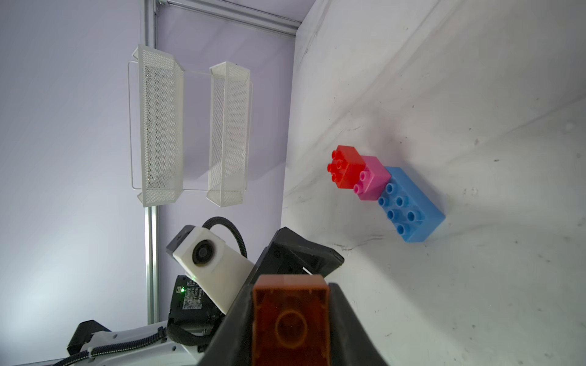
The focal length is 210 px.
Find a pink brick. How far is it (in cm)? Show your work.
Position in the image: (375, 177)
Opposite edges: (367, 200), (378, 160)
Size in the image = √((378 - 367)² + (200 - 160)²) = 41 px
Actual size ≈ 4.0 cm
Distance = focal length × actual size / size in the image = 210 × 4.0 / 41 = 20.5 cm
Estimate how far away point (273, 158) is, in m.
0.680
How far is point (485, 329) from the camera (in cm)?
13.7
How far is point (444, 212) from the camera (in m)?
0.166
